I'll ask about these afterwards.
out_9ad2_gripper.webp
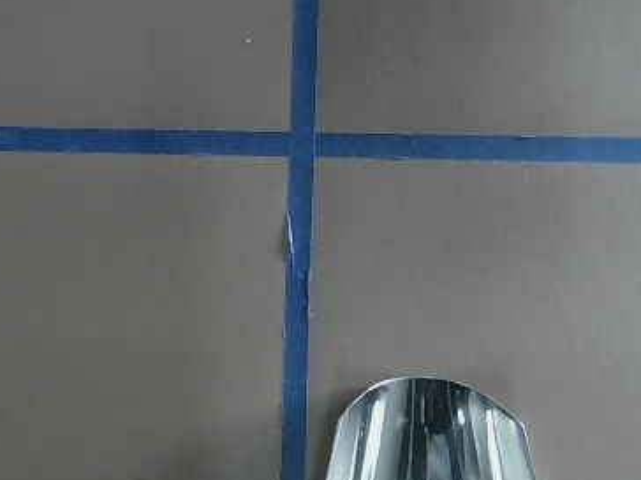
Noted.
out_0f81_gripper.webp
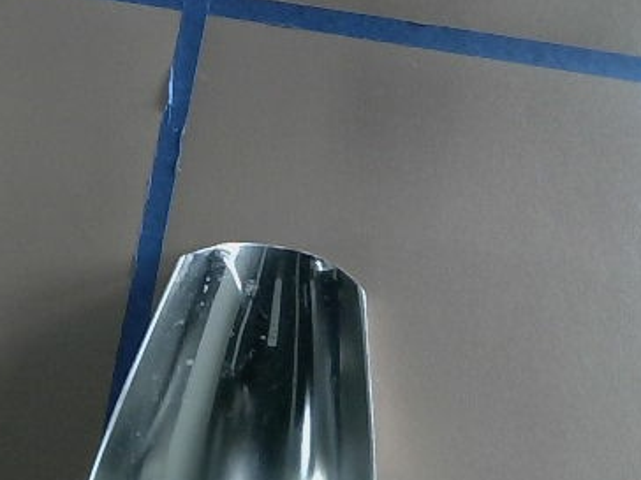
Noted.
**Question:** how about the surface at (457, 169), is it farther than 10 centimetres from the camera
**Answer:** yes

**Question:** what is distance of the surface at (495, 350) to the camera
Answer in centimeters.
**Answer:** 31.6 centimetres

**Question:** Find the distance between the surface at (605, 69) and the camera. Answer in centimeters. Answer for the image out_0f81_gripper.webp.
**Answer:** 32.7 centimetres

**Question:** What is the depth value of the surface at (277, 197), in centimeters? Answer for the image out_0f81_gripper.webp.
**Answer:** 32.0 centimetres

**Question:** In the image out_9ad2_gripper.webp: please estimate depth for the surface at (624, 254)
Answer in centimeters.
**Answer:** 33.0 centimetres

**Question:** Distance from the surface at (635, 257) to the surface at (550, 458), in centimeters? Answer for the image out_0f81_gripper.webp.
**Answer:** 8.4 centimetres

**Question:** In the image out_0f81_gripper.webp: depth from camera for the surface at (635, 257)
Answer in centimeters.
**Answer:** 32.0 centimetres

